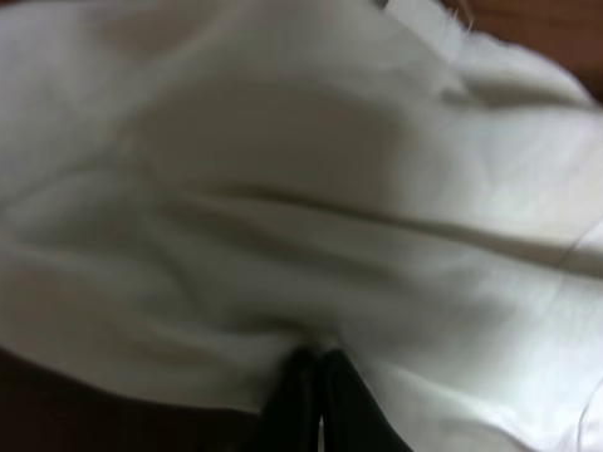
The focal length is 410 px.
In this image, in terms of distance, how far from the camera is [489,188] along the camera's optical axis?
9.5 cm

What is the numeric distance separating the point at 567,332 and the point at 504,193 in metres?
0.041

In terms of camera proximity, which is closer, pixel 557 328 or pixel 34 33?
pixel 34 33

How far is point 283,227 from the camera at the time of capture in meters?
0.091

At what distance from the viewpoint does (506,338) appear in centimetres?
9.8

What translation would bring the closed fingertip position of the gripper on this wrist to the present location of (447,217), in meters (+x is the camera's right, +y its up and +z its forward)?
(0.032, 0.036, 0.001)

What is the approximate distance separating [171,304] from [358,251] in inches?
1.67

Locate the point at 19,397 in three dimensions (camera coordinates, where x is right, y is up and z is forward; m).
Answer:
(-0.054, -0.033, 0.081)

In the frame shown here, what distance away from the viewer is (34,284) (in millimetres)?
80

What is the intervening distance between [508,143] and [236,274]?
6.9 cm

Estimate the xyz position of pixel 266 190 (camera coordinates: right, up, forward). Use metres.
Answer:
(-0.008, 0.008, 0.092)

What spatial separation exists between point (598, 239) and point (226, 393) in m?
0.101

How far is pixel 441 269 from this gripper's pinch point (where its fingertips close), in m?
0.038

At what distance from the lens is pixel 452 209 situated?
0.315ft

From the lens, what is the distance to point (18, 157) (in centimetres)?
8.0

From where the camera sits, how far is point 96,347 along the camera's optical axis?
83 mm

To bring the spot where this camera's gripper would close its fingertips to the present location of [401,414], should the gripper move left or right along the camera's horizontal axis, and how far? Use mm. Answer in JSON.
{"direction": "right", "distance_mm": 21}

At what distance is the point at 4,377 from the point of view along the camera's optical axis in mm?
80

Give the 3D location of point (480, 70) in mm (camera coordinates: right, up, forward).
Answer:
(47, 41, 105)

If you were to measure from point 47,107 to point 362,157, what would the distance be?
0.065 metres

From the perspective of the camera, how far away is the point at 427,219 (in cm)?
9.7

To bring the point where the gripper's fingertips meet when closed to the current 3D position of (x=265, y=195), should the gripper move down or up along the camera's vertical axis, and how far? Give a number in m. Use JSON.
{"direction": "up", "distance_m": 0.041}

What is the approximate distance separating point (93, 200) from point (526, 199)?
0.098 m
